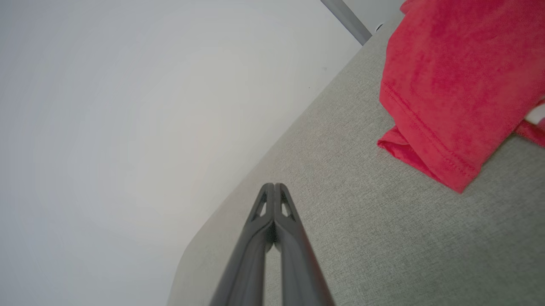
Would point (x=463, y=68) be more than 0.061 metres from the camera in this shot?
yes

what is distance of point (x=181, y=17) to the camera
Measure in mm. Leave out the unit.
496

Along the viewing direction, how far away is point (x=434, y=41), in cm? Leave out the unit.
17.2

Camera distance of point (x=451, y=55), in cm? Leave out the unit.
16.0

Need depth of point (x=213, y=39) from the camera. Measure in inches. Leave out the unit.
20.8

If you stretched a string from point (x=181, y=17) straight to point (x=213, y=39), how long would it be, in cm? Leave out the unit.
8.6

